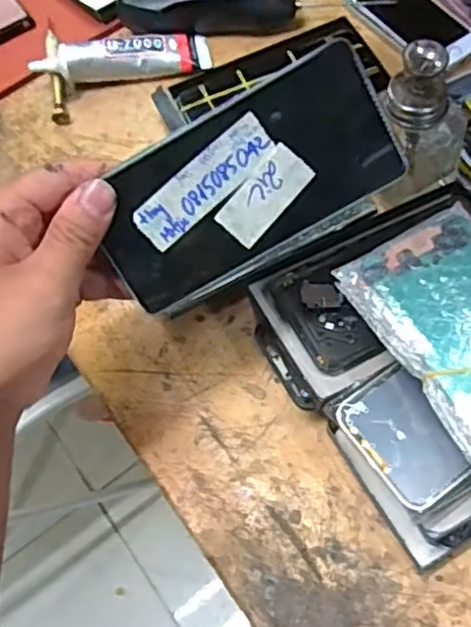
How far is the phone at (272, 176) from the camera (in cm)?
32.7
